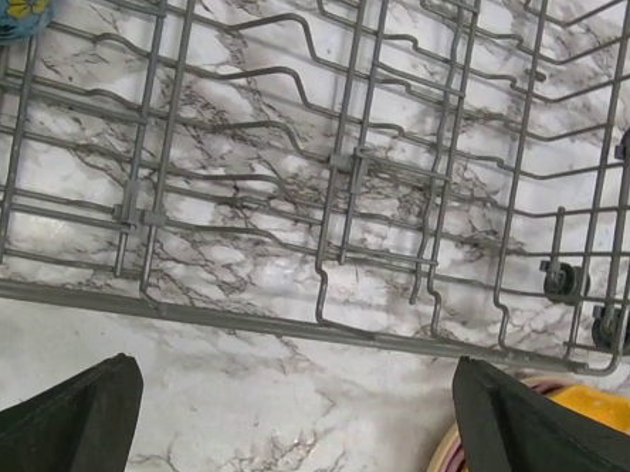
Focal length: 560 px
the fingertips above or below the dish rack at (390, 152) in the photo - below
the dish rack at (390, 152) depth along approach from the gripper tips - 233 millimetres
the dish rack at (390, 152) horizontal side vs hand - right
